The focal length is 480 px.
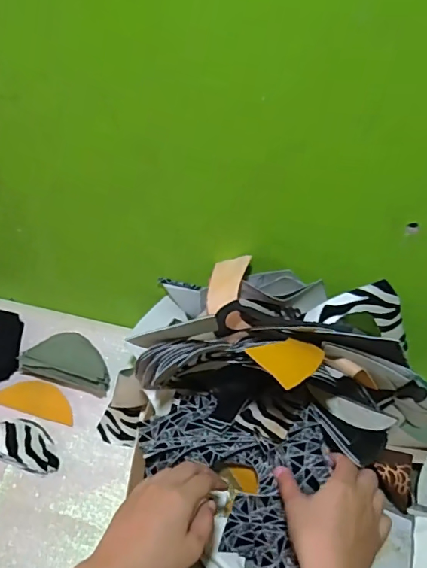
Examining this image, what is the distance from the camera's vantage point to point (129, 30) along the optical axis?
0.429 metres

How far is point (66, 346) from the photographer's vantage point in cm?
64.0

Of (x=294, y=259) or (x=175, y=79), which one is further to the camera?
(x=294, y=259)

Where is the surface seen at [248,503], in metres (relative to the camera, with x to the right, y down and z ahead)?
(0.034, 0.220, 0.471)

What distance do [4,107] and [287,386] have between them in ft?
1.313

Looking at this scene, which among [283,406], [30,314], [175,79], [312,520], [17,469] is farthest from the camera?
[30,314]

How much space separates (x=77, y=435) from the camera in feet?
1.923

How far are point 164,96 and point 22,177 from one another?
8.32 inches

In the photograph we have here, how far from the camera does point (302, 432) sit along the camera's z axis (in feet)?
1.573

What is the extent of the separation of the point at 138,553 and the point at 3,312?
0.428m

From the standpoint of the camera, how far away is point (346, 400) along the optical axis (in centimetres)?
53.8

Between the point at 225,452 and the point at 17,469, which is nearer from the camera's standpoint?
the point at 225,452

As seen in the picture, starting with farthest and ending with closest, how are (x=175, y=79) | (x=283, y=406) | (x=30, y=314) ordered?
(x=30, y=314) → (x=283, y=406) → (x=175, y=79)

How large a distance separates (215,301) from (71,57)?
0.286 meters

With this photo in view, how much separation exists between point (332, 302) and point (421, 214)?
13.0 centimetres

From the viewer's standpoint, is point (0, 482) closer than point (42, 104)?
No

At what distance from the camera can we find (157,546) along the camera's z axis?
1.156ft

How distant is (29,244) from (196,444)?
0.348m

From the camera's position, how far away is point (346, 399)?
539 mm

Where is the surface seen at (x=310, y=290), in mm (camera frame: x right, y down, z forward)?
(111, 7, 551)

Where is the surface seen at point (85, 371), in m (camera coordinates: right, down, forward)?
(-0.168, 0.115, 0.615)

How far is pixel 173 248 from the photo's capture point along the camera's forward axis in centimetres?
58.7

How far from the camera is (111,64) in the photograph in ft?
1.495
